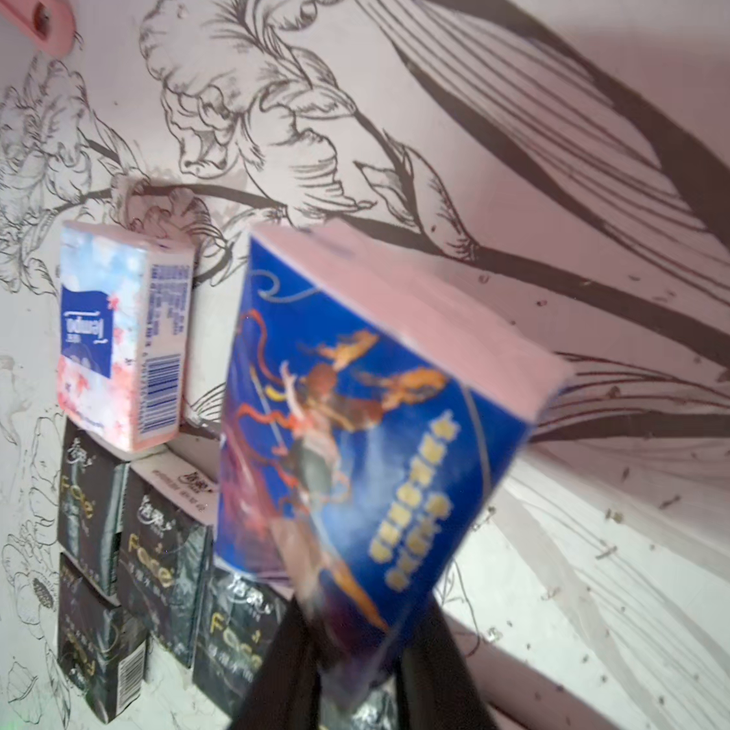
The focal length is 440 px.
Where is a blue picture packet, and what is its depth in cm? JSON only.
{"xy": [369, 420], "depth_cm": 6.4}
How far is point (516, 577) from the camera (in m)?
0.125
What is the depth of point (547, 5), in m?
0.107
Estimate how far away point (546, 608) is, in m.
0.122
